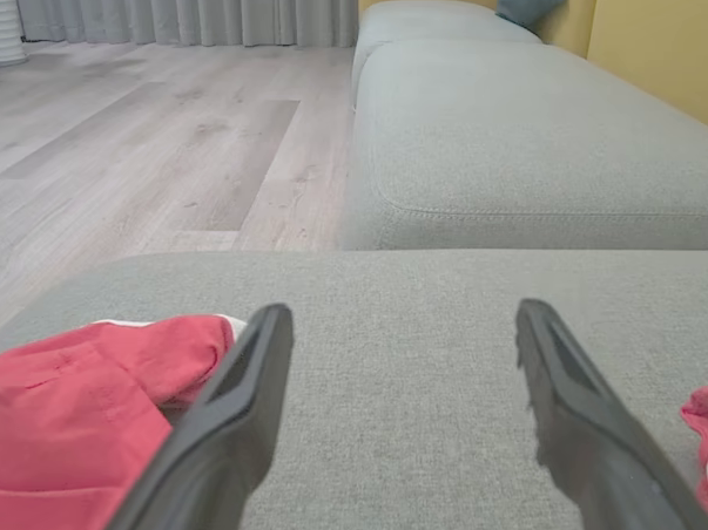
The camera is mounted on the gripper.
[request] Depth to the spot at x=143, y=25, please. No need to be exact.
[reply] 142 in
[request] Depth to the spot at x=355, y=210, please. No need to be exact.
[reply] 27 in
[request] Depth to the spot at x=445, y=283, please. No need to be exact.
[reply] 16 in
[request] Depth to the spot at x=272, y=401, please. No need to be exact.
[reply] 3 in
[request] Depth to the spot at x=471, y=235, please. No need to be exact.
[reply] 24 in
